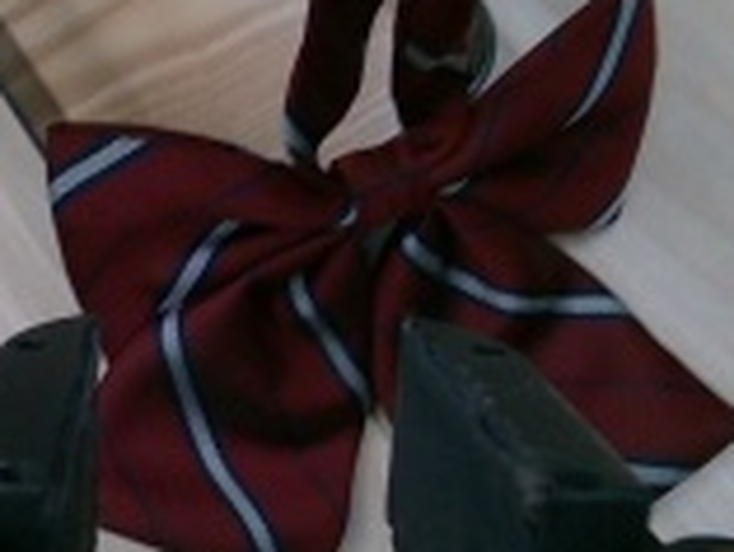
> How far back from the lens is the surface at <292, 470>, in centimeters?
22.3 cm or so.
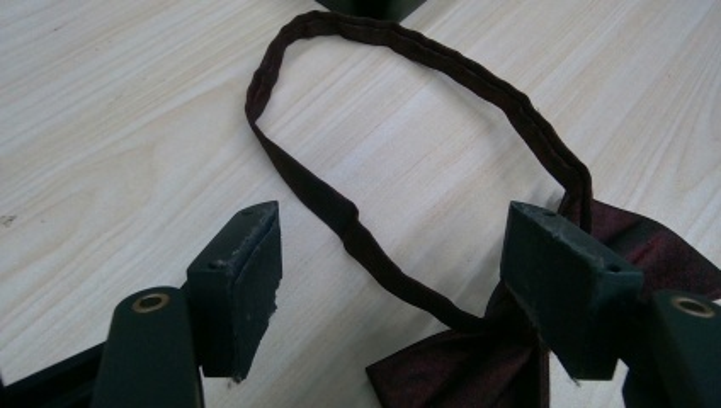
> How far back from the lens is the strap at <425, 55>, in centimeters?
18.0 cm or so.
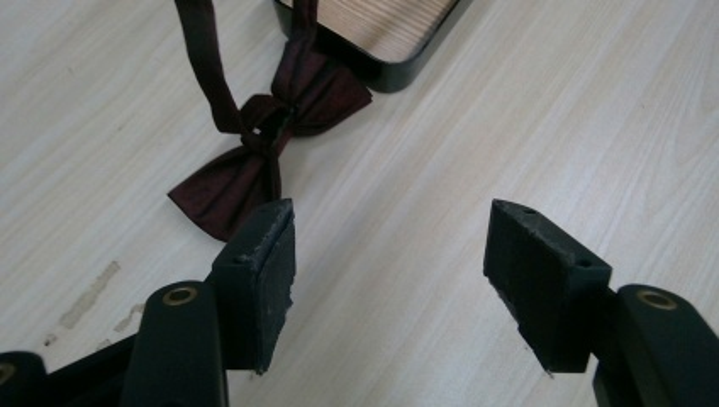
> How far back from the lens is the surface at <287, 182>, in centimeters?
20.5 cm or so.
